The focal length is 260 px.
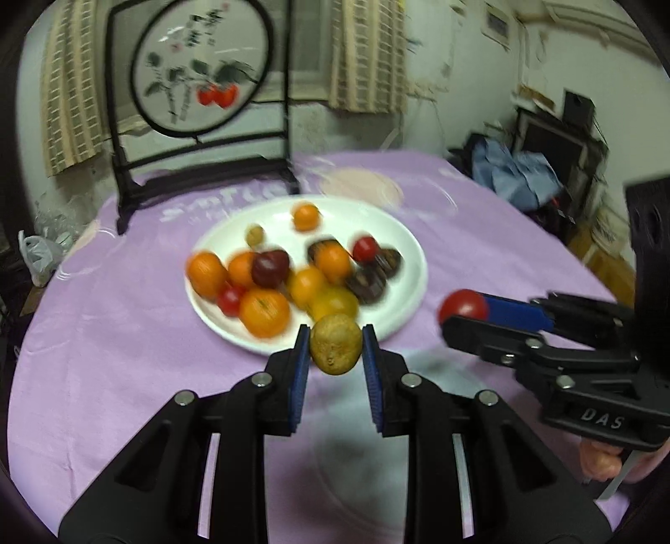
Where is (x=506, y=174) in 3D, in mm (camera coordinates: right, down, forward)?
(759, -402, 900)

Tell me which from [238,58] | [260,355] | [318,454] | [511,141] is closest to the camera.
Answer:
[318,454]

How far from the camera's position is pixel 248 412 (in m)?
0.060

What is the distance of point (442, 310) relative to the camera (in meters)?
0.121

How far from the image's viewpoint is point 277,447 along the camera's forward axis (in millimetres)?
145

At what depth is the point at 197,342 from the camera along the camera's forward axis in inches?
8.05

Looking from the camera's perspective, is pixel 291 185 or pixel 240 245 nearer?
pixel 240 245

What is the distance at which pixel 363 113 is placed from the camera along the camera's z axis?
1.017 metres

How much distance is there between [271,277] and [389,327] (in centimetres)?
10.4

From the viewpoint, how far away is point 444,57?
890 mm

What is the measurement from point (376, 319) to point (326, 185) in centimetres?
31.3

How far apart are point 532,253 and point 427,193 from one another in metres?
0.226

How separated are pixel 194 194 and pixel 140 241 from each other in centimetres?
15.3

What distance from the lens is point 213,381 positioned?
0.584ft

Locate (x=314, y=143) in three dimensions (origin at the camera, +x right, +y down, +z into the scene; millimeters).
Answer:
(-89, -542, 1048)

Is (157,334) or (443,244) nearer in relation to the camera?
(157,334)

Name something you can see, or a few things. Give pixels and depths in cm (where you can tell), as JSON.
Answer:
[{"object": "black-framed round painted screen", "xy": [201, 84], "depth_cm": 31.1}, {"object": "tomato", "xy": [462, 306], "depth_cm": 11.1}, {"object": "purple tablecloth", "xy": [502, 260], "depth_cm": 31.5}, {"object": "plastic bag", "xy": [39, 255]}, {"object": "yellow-brown fruit", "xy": [336, 344], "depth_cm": 10.1}, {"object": "white plate", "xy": [402, 234], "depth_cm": 30.1}]

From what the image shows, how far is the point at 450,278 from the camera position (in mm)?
292
